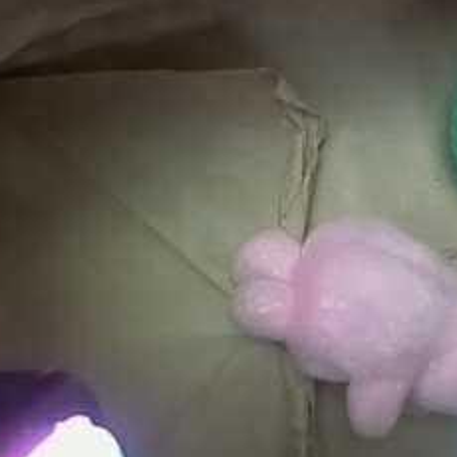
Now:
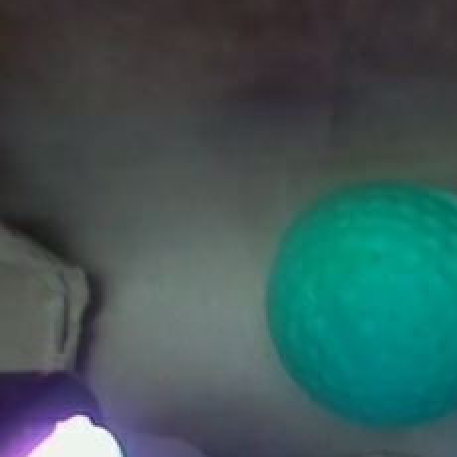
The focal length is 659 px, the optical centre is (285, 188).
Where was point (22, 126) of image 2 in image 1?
[266, 19]
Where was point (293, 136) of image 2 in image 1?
[454, 28]
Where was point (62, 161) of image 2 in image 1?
[292, 45]
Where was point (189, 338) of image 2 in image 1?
[384, 165]
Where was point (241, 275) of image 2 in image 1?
[418, 123]
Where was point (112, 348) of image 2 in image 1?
[331, 171]
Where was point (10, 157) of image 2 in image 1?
[256, 42]
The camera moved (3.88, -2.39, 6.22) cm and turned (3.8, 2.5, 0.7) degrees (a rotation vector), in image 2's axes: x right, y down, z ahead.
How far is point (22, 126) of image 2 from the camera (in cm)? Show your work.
In image 1: (266, 19)
Lens distortion: small
Without the rotation = (266, 19) rotated by (-3.8, -2.5, -0.7) degrees = (236, 65)
Shift in x = 236 - 22 = 214 px
Pixels from centre = 236 - 285 = -49 px
Depth = (focal length * move right - pixels from centre * move ahead) / shift = (659 * 3.88 - (-49) * 6.22) / 214 = (2556.92 - (-304.78)) / 214 = 2861.7 / 214 = 13.4 cm
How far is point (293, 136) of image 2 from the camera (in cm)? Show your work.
In image 1: (454, 28)
Lens distortion: small
Without the rotation = (454, 28) rotated by (-3.8, -2.5, -0.7) degrees = (420, 73)
Shift in x = 420 - 293 = 127 px
Pixels from centre = 420 - 285 = 135 px
Depth = (focal length * move right - pixels from centre * move ahead) / shift = (659 * 3.88 - 135 * 6.22) / 127 = (2556.92 - 839.7) / 127 = 1717.22 / 127 = 13.5 cm
